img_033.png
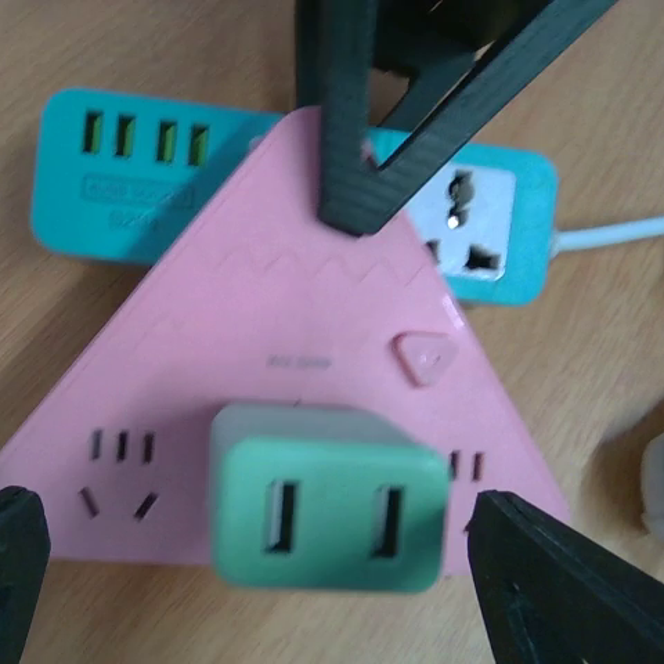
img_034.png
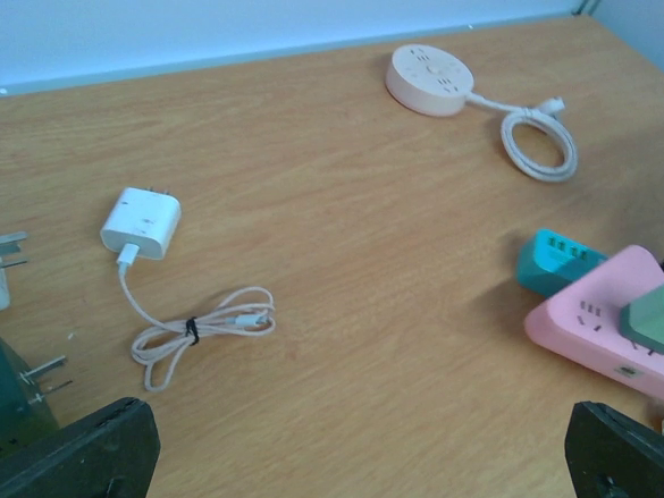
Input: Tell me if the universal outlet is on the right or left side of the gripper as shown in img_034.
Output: right
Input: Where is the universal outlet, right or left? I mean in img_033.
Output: left
